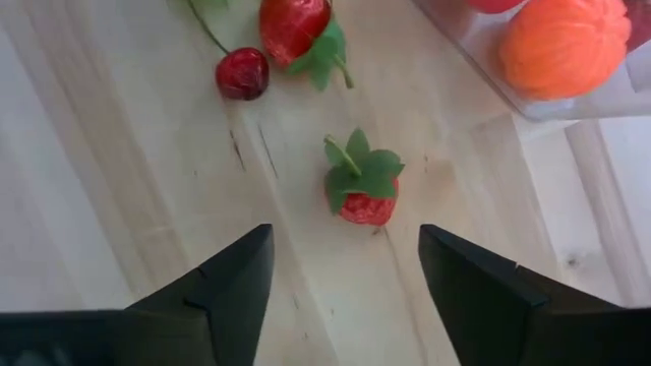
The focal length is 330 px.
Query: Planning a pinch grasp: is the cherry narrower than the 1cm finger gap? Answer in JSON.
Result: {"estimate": false}
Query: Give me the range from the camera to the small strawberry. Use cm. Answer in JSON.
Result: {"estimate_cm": 13.0}
